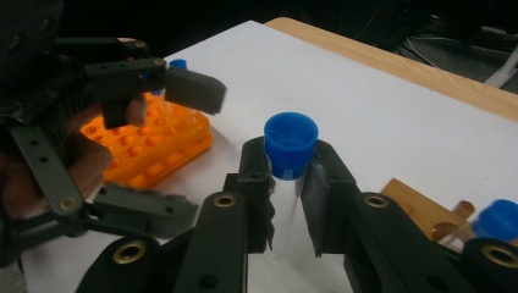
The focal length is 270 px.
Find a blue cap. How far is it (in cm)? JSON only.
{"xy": [290, 127], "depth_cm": 7.4}
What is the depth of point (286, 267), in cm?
22.6
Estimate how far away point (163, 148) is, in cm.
27.2
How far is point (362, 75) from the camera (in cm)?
41.4
